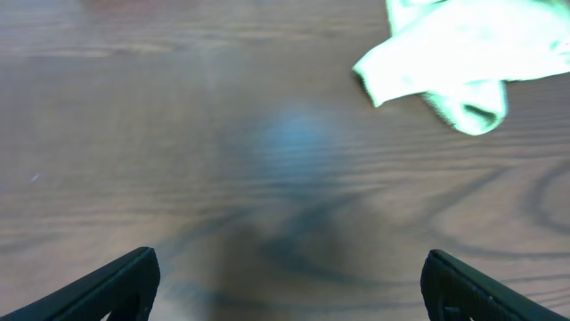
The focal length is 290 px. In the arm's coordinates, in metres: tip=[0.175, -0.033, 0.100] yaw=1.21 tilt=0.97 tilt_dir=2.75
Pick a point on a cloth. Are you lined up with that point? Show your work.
Cloth: pixel (466, 45)
Spot straight below the gripper: (276, 293)
Gap right in the image ≈ 0.194 m
Gap up in the image ≈ 0.238 m
Image right, in the arm's axes = (cos(yaw), sin(yaw)) = (cos(1.21), sin(1.21)) = (0.353, 0.936)
Image up, in the arm's axes = (-sin(yaw), cos(yaw)) = (-0.936, 0.353)
Move = gap right · image right + gap up · image up = 0.194 · (0.353, 0.936) + 0.238 · (-0.936, 0.353) = (-0.154, 0.266) m
Target = tip + move = (0.175, -0.033) + (-0.154, 0.266) = (0.021, 0.233) m
Length of the move = √((-0.154)² + 0.266²) = 0.307 m
Lined up (within 0.02 m)? 0.307 ≥ 0.02, so no
